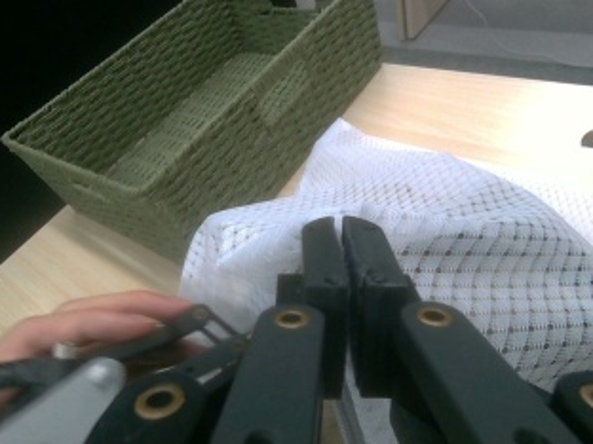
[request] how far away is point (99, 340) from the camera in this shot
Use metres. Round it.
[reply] Looks like 0.18 m.
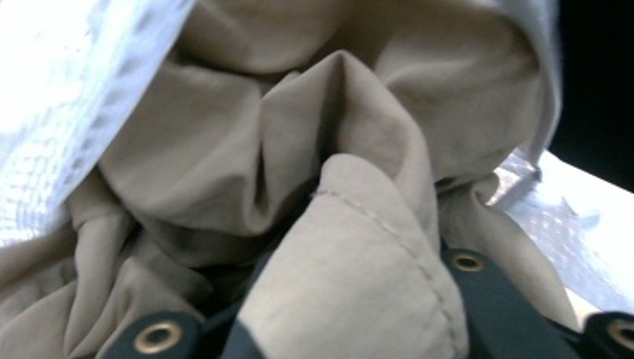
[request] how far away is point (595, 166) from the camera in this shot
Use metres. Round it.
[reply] Looks like 0.36 m.
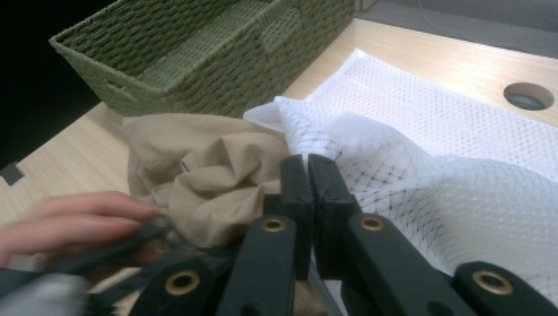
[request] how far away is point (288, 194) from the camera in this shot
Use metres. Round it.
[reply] Looks like 0.08 m.
